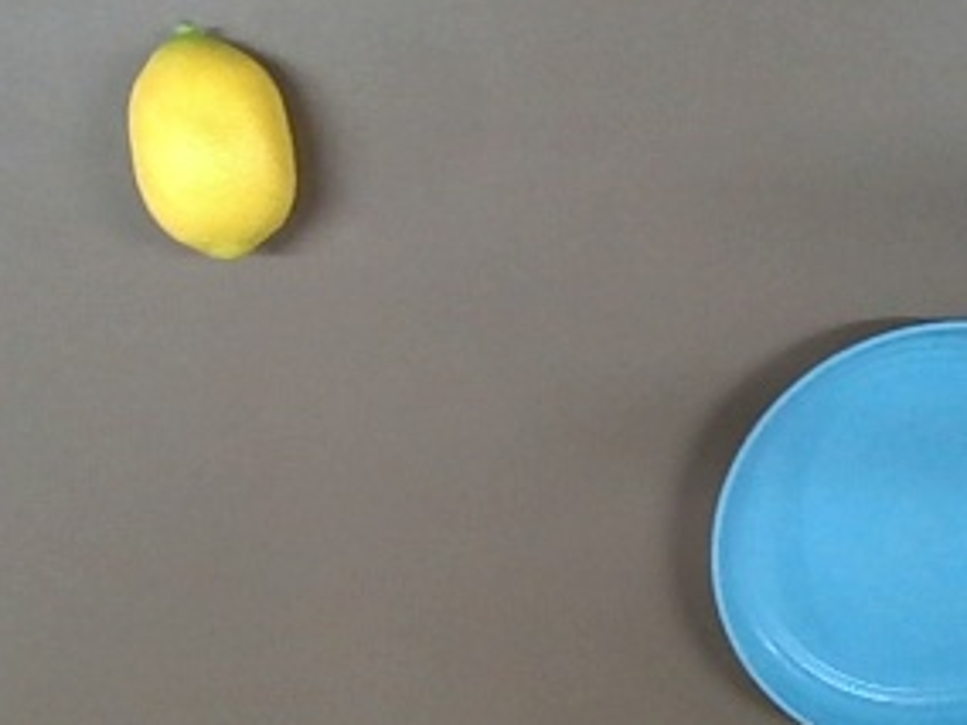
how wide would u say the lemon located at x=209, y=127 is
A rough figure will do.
2 inches
